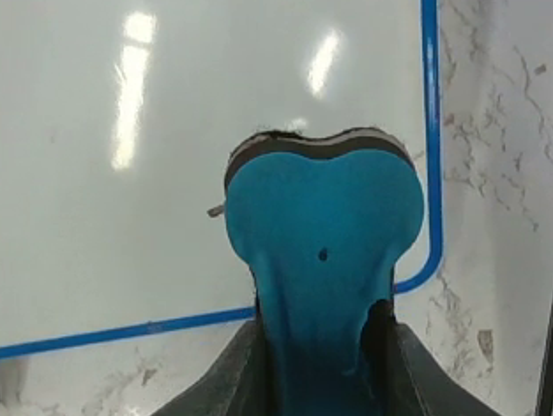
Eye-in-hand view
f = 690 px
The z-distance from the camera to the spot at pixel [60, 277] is 29.1 centimeters.
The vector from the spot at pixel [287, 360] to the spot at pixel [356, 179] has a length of 3.7 centimeters.
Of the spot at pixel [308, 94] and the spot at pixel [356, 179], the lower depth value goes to the spot at pixel [356, 179].
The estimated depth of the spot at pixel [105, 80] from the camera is 27.6 centimeters.
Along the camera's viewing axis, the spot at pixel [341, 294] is 12.8 centimeters out.
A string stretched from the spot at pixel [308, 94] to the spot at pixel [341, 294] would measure 16.5 centimeters.
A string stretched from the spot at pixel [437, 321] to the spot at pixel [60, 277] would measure 16.9 centimeters.
